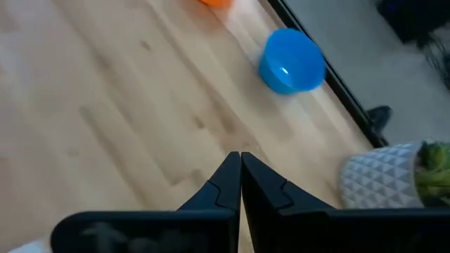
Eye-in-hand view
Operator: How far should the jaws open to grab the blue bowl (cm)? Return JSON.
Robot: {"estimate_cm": 11.5}
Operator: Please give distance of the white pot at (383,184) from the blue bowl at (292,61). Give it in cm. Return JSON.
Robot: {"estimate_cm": 25.2}
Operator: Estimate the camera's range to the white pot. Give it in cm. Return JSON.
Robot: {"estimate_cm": 32.5}
